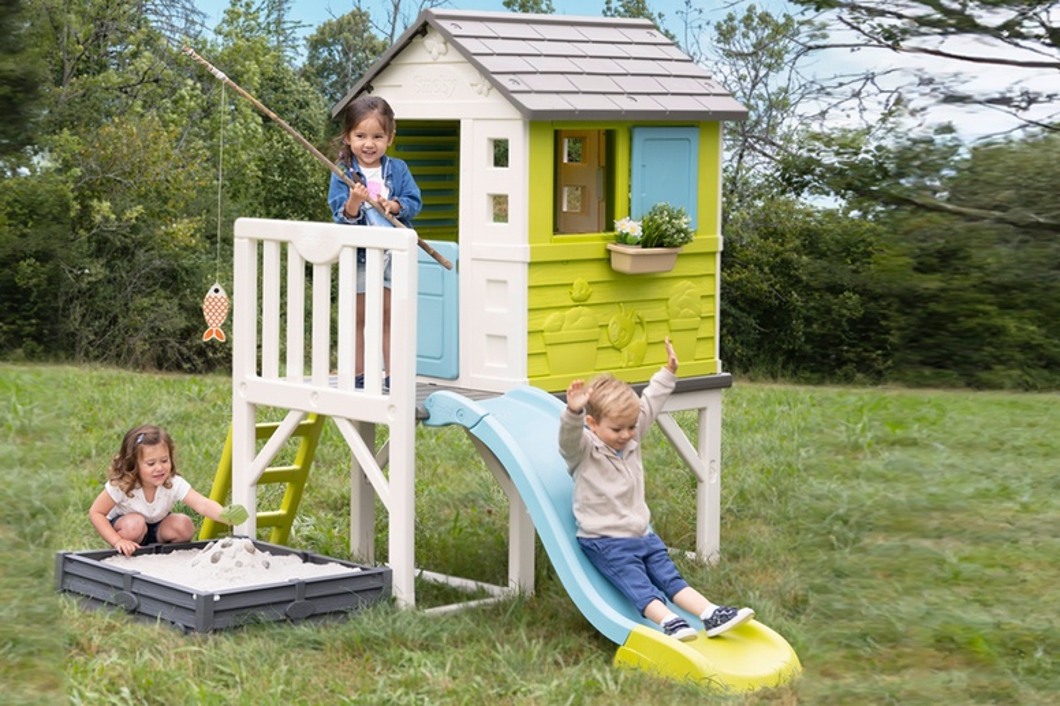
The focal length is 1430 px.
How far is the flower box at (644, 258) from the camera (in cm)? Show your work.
Opposite edges: (607, 246), (682, 250)
Actual size ≈ 30.9 cm
Apparent size = √((682 − 607)² + (250 − 246)²) = 75 px
Distance from the camera = focal length × actual size / apparent size = 1430 × 30.9 / 75 = 589.2 cm
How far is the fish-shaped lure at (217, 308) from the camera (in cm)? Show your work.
Opposite edges: (218, 282), (215, 339)
Actual size ≈ 26.5 cm
Apparent size = √((218 − 215)² + (339 − 282)²) = 57 px
Distance from the camera = focal length × actual size / apparent size = 1430 × 26.5 / 57 = 664.8 cm
